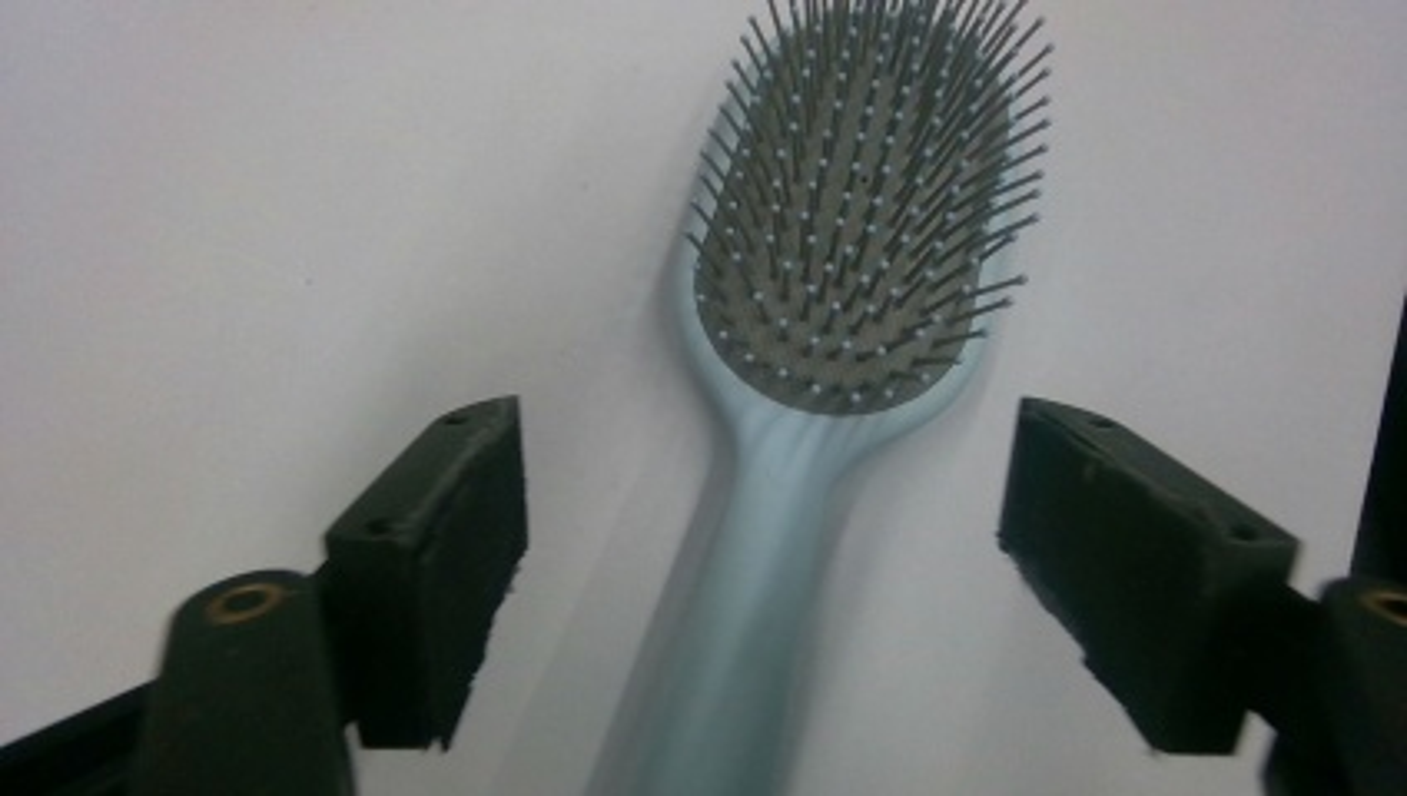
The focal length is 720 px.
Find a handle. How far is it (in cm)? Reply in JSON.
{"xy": [711, 737], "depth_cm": 14.9}
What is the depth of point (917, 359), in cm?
15.5
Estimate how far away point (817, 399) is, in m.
0.15
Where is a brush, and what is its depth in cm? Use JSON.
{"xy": [867, 194], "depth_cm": 16.1}
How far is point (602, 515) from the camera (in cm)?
16.8
